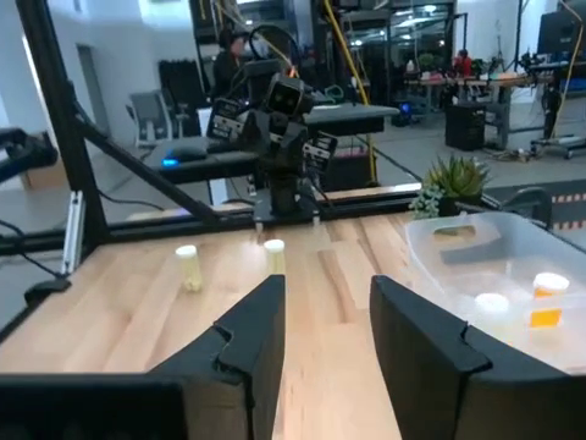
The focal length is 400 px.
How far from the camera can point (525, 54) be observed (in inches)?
169.99

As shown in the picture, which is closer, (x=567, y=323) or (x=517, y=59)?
(x=567, y=323)

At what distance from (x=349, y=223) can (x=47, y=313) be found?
19.63 inches

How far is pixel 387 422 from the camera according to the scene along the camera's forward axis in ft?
1.036

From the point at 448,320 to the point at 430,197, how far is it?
24.80 inches

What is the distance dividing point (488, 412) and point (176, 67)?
181.86 inches

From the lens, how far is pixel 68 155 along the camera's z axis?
2.290ft

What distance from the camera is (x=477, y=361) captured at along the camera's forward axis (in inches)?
2.42

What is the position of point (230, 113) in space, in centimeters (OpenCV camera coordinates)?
(-9.0, -15.3, 56.6)

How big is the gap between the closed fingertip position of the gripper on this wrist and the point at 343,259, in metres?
0.494

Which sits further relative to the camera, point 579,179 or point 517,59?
point 517,59

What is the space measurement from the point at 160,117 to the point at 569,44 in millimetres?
4323

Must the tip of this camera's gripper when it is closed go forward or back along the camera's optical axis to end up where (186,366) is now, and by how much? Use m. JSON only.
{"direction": "back", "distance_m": 0.049}

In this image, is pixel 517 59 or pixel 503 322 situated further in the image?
pixel 517 59

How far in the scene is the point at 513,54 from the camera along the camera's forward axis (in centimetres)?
460.4

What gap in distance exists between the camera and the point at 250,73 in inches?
24.42

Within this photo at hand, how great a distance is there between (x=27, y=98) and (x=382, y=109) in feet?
14.006

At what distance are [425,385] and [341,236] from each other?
615 millimetres

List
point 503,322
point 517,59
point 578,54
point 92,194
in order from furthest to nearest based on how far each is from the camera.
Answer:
point 517,59 > point 578,54 > point 92,194 > point 503,322

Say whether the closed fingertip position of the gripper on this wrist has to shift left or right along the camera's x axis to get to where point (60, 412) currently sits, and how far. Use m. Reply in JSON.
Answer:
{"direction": "left", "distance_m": 0.032}

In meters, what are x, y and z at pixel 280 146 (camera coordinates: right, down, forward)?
(-0.018, -0.106, 0.569)

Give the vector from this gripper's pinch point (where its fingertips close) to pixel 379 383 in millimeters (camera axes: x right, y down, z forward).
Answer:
(67, 129, 248)

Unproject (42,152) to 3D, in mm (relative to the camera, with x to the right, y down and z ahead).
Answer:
(-510, -138, 802)

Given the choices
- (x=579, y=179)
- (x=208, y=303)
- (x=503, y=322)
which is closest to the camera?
(x=503, y=322)

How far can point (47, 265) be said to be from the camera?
730 millimetres

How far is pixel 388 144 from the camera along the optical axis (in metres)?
5.018

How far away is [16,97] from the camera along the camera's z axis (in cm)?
398.7
